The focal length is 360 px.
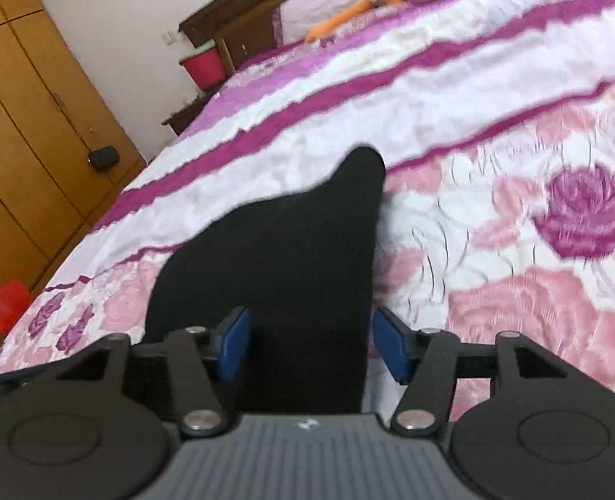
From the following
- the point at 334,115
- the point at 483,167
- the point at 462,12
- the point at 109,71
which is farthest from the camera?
the point at 109,71

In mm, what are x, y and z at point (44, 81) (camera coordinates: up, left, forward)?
(1113, 1812, 1806)

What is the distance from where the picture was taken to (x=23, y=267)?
61.66 inches

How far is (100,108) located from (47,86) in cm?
49.7

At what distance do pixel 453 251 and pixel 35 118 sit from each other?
2.53 meters

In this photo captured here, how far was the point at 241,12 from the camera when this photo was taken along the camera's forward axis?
69.61 inches

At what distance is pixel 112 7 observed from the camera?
1.81 m

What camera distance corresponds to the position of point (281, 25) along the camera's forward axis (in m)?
1.67

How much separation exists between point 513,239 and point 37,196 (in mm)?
2326

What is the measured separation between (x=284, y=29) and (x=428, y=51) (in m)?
1.46

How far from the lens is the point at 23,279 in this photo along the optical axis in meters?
1.55

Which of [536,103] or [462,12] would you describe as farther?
[462,12]

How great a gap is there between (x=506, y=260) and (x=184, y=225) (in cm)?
40.1

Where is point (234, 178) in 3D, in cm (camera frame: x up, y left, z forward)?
(10.1, 10.3, 50.0)

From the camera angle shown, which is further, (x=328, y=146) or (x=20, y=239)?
(x=20, y=239)

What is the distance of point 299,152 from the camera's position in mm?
437

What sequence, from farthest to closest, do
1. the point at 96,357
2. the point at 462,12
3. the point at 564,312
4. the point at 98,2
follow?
the point at 98,2
the point at 462,12
the point at 564,312
the point at 96,357

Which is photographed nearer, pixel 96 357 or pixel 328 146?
pixel 96 357

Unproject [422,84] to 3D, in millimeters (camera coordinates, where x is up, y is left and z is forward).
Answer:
(197, -140, 393)

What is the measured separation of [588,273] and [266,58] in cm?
177.1

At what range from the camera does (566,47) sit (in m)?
0.29

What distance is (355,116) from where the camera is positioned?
43.0cm

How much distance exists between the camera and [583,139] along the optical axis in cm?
21.1
